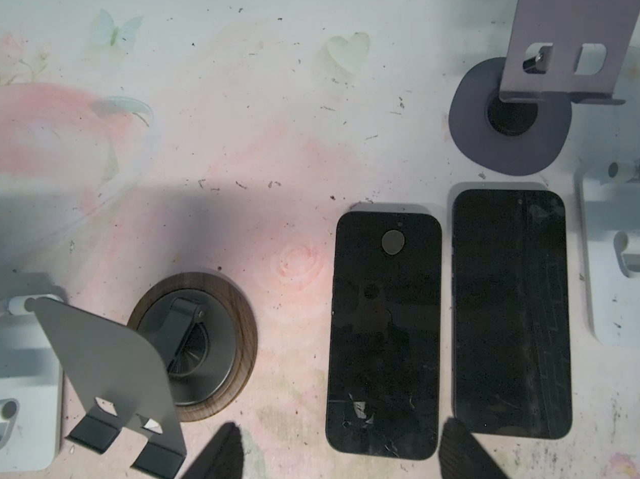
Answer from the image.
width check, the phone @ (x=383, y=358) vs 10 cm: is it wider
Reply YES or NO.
NO
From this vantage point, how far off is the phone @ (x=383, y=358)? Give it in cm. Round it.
roughly 23 cm
